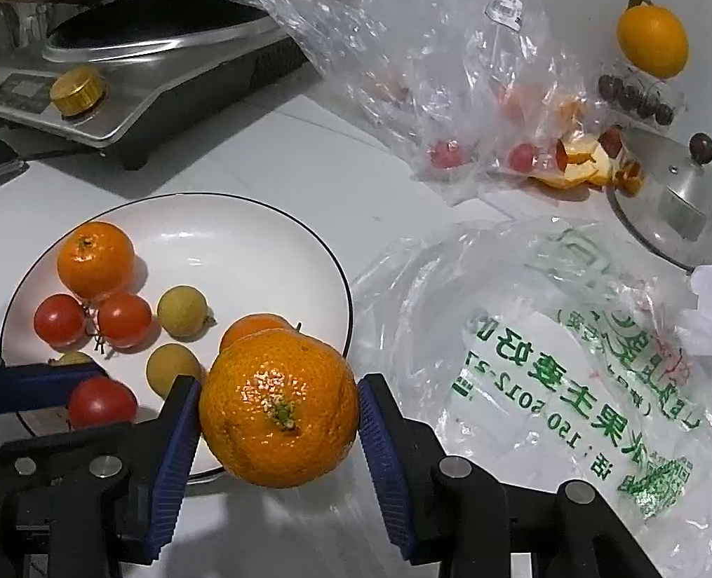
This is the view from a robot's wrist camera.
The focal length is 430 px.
Prompt: How far away from the viewer does the wok at (144, 45) sit?
Response: 11.8 inches.

Prompt: Depth check: is pixel (453, 274) in front of pixel (546, 36) from the camera's point of view?
Response: Yes.

Prompt: Work out how far the wok at (144, 45) is from the printed plastic bag at (565, 359).
Response: 15.8 inches.

Prompt: How far does the camera sit from the printed plastic bag at (565, 359)?
Response: 9.3 inches.

Prompt: Please give distance of pixel (311, 265) from pixel (335, 472).
Response: 4.2 inches.

Prompt: In three-dimensional space, how far apart are pixel (229, 313) and pixel (546, 36)?
Response: 13.5 inches.

Prompt: Need depth of pixel (229, 313) from the camera.
Response: 8.7 inches.

Prompt: Is pixel (311, 265) farther from the camera than pixel (335, 472)?
Response: Yes.

